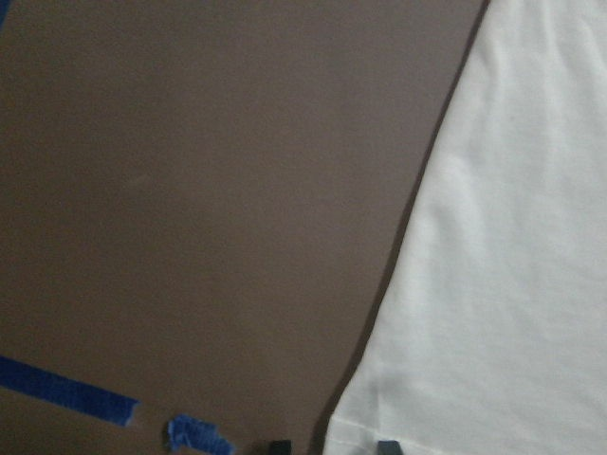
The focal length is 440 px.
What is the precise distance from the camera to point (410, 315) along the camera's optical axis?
6.29 inches

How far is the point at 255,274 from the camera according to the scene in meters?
0.157

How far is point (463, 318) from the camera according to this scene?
161 millimetres

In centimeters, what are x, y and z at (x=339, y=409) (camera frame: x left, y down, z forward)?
(-1.2, 6.4, 15.6)

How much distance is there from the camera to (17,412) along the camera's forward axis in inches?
5.94

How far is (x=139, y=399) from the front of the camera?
0.153 meters

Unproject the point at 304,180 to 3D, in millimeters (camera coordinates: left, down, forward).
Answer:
(0, -18, 158)

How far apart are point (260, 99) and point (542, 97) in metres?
0.105

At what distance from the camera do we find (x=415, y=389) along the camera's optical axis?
0.522ft

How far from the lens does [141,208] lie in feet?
0.507

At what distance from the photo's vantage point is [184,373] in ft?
0.507

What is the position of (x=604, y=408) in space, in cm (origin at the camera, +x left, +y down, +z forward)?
(-11.2, 6.7, 16.4)

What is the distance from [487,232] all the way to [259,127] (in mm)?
91

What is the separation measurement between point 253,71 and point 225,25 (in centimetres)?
1.9

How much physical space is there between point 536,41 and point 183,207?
0.471 ft

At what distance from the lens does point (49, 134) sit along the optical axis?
153 millimetres

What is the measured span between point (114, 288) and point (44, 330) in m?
0.028
